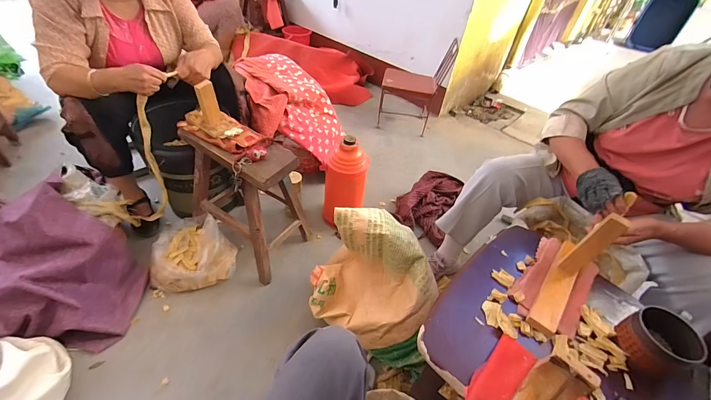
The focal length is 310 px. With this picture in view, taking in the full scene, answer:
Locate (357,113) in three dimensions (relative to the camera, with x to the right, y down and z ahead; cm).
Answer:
(1.2, -54.7, 198.9)

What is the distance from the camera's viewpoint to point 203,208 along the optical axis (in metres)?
1.062

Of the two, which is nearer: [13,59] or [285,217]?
[285,217]

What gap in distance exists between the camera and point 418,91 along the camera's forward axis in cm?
166.8

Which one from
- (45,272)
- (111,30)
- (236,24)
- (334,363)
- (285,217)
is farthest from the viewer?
(236,24)

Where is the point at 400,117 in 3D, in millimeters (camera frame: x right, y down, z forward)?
(294, -535, 2035)

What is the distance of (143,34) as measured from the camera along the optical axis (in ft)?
3.395

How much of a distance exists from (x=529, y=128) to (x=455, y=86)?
570 millimetres

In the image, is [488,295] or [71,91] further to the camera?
[71,91]

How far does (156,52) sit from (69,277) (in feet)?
2.503

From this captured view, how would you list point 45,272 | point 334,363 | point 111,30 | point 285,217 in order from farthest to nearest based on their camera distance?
1. point 285,217
2. point 111,30
3. point 45,272
4. point 334,363

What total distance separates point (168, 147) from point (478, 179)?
1.115 m

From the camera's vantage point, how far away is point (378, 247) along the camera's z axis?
823mm

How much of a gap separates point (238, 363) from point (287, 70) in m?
1.239

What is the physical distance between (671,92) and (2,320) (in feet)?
5.715

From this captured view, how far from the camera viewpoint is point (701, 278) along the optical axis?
70.9cm

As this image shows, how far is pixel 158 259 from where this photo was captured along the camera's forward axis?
990 mm

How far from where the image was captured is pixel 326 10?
233.0 cm

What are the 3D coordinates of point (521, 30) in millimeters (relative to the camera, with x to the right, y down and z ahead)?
(1201, -1223, 2270)

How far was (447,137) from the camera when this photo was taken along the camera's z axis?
1933 millimetres

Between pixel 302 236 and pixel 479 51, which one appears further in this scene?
pixel 479 51

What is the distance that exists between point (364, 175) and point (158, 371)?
0.855m

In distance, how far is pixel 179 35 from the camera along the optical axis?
3.649 feet
